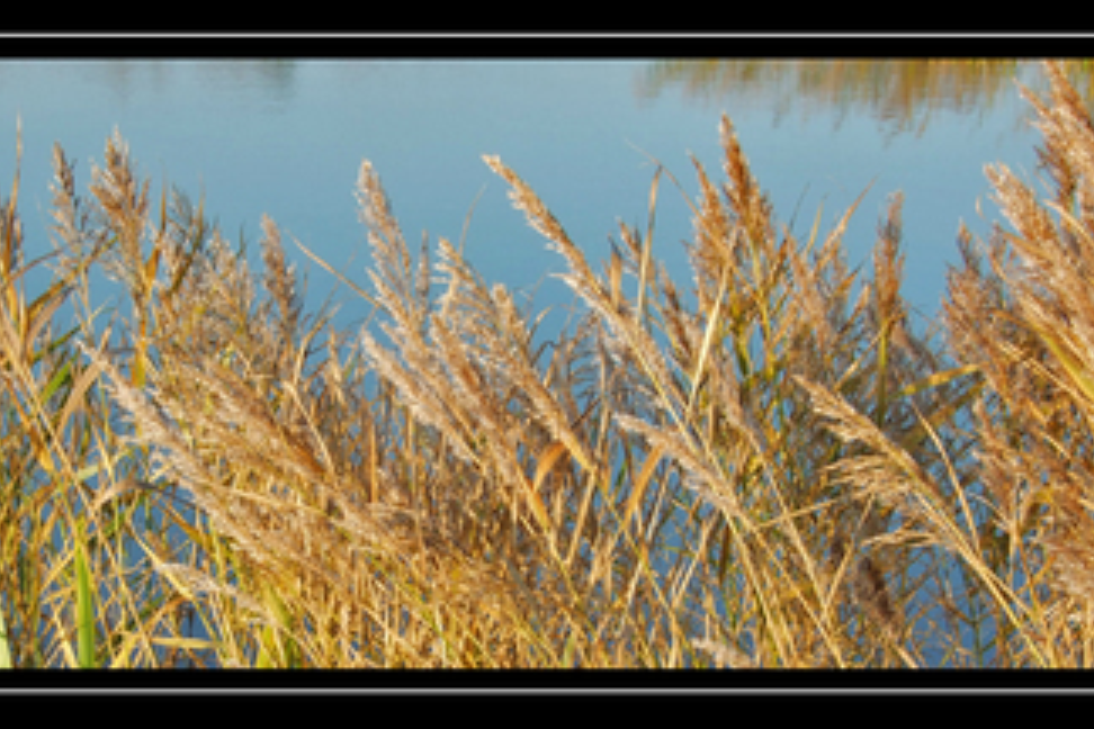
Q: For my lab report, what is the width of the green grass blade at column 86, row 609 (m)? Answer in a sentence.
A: It measures about 0.02m.
